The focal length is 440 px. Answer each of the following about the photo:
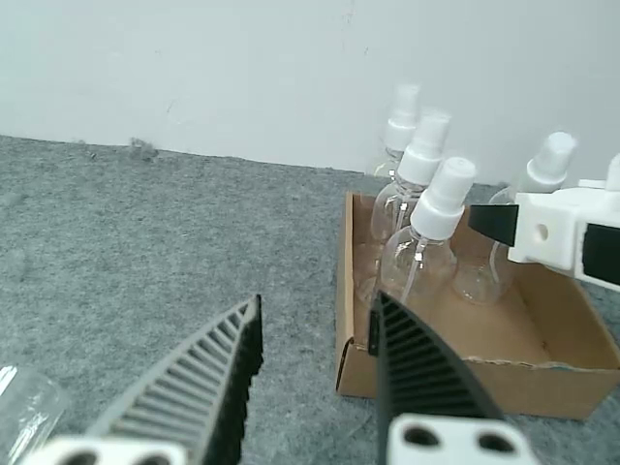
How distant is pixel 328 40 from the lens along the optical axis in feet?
1.496

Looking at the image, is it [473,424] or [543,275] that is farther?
[543,275]

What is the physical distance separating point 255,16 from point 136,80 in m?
0.157

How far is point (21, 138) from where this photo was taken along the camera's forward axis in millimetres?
551

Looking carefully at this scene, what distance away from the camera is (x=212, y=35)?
0.462 m

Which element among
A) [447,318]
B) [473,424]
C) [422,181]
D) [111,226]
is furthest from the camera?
[111,226]

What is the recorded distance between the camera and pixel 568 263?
0.221 meters

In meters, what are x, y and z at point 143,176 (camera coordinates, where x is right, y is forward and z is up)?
(-0.187, 0.497, 0.067)

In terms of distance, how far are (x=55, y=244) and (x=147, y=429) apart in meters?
0.369

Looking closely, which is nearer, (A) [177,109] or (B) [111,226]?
(B) [111,226]

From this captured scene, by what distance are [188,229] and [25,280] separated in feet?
0.452

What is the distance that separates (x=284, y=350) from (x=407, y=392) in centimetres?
22.8

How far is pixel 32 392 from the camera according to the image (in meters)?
0.266

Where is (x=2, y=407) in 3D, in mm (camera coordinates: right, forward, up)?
(-181, 256, -101)

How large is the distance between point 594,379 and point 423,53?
0.342 meters

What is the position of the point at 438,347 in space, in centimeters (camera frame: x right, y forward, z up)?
(3.0, 10.2, -2.6)

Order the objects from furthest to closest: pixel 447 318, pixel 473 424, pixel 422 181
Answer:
pixel 447 318, pixel 422 181, pixel 473 424

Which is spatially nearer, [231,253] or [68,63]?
[231,253]

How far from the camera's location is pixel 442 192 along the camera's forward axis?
0.231 meters

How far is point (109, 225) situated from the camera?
0.420m

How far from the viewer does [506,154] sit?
0.521m

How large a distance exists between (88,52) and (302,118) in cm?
24.6

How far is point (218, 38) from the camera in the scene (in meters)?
0.463
